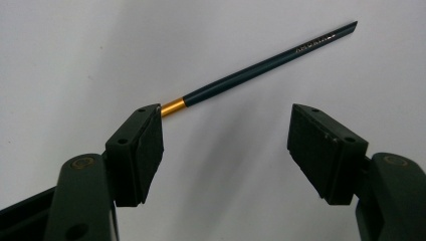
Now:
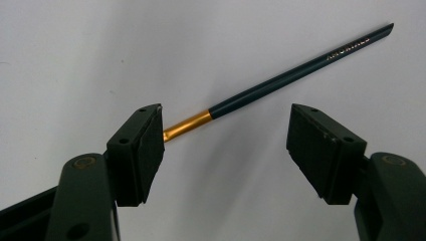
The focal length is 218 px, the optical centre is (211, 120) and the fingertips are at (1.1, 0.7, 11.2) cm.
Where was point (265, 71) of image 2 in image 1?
[239, 62]
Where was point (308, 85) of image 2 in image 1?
[279, 77]
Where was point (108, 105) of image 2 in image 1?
[89, 93]
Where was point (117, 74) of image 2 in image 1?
[97, 62]
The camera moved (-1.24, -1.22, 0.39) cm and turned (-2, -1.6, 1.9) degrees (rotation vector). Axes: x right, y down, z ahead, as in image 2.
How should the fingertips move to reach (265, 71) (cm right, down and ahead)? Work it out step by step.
In image 1: (239, 62)
Lens distortion: small
Corrected for the turn = (239, 62) rotated by (2, 1.6, -1.9) degrees = (243, 53)
Disparity in x = 243 − 265 = -22 px
Pixels from centre = 243 − 211 = 32 px
Depth = (focal length × move right − pixels from centre × move ahead) ÷ disparity = (218 × (-1.24) − 32 × 0.39) ÷ (-22) = (-270.32 − 12.48) ÷ (-22) = -282.8 ÷ (-22) = 12.9 cm
Right of the camera = (x − centre x) × depth ÷ focal length = (265 − 211) × 12.9 ÷ 218 = 3.2 cm
Down from the camera = (y − centre y) × depth ÷ focal length = (71 − 120) × 12.9 ÷ 218 = -2.9 cm
Offset = (right, down, depth) − fingertips = (3.2, -2.9, 12.9) − (1.1, 0.7, 11.2) = (2.1, -3.6, 1.7) cm
Would closing now pinch that exact spot? no
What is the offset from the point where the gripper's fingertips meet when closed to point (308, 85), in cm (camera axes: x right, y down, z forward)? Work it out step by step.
In image 1: (279, 77)
Lens distortion: small
Corrected for the turn = (279, 77) rotated by (2, 1.6, -1.9) degrees = (285, 66)
Disparity in x = 285 − 308 = -23 px
Pixels from centre = 285 − 211 = 74 px
Depth = (focal length × move right − pixels from centre × move ahead) ÷ disparity = (218 × (-1.24) − 74 × 0.39) ÷ (-23) = (-270.32 − 28.86) ÷ (-23) = -299.18 ÷ (-23) = 13.0 cm
Right of the camera = (x − centre x) × depth ÷ focal length = (308 − 211) × 13.0 ÷ 218 = 5.8 cm
Down from the camera = (y − centre y) × depth ÷ focal length = (85 − 120) × 13.0 ÷ 218 = -2.1 cm
Offset = (right, down, depth) − fingertips = (5.8, -2.1, 13.0) − (1.1, 0.7, 11.2) = (4.7, -2.8, 1.8) cm
Would closing now pinch that exact spot? no
